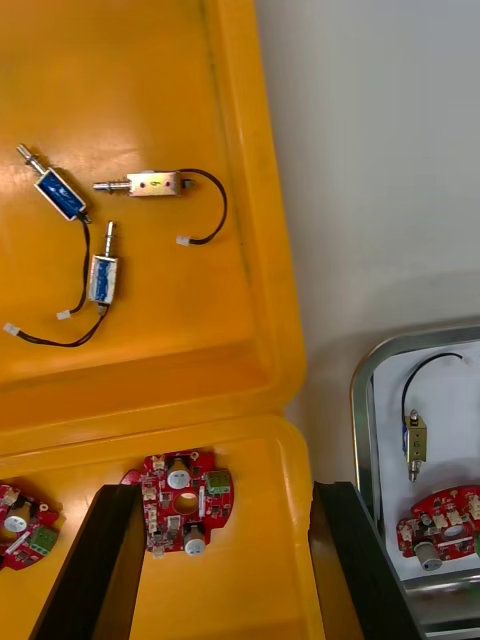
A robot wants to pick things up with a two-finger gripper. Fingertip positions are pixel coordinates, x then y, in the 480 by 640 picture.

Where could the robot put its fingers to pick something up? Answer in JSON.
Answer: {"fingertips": [[385, 429], [433, 425]]}

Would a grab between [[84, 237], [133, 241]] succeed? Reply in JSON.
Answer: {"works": true}

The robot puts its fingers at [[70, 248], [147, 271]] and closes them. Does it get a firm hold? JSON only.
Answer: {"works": true}

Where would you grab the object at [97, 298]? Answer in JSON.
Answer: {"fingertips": [[78, 255], [137, 265]]}

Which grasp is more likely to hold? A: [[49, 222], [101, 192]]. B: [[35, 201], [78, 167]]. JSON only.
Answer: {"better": "B", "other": "blocked"}

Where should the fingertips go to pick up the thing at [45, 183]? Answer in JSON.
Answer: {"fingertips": [[42, 217], [86, 168]]}

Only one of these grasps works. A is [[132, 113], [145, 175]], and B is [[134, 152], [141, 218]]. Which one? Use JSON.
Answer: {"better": "B", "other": "finger_hits_object"}

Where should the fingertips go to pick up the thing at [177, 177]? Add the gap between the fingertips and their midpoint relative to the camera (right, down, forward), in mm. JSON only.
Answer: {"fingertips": [[146, 154], [157, 214]], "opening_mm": 36, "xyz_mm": [-48, -78, 243]}

